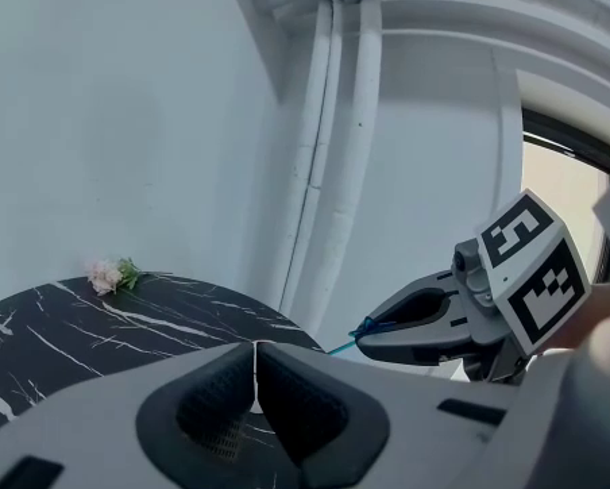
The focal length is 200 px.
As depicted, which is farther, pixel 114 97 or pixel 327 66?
pixel 327 66

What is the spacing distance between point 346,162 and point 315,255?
0.37 metres

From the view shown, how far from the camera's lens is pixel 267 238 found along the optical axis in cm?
109.9

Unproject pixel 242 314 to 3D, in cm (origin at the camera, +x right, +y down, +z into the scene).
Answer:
(-16.6, 19.2, 52.0)

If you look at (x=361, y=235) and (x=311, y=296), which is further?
(x=361, y=235)

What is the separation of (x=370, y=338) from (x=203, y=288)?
1.844 ft

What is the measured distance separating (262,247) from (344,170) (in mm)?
625

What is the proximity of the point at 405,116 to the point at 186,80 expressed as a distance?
0.93 m

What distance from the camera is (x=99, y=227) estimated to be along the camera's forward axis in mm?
418

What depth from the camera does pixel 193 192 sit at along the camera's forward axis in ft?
2.36

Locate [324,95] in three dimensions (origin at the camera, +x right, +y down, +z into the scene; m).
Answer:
(0.104, -0.597, 0.733)

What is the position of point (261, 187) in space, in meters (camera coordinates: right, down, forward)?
(-0.236, -0.322, 1.092)

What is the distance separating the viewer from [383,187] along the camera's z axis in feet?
3.00

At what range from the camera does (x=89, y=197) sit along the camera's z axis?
14.71 inches

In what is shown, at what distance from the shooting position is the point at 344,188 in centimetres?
73.3

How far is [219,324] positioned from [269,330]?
12.6 cm

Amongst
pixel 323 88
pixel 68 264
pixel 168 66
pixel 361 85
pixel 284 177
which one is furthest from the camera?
pixel 284 177

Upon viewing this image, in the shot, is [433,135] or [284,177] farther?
[284,177]

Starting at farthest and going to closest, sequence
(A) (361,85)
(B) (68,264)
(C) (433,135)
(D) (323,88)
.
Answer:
(C) (433,135) → (D) (323,88) → (A) (361,85) → (B) (68,264)

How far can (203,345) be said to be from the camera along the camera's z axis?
1.183 ft

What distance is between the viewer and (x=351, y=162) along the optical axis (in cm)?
71.4

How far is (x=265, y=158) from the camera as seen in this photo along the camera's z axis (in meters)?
1.07

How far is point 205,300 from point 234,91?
890mm
